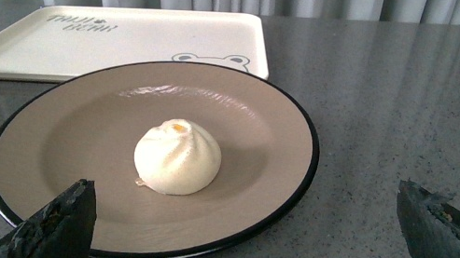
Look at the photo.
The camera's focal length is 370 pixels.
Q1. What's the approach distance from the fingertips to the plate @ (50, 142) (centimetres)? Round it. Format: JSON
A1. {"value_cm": 15}

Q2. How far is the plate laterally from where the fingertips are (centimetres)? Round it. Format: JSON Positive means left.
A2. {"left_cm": 13}

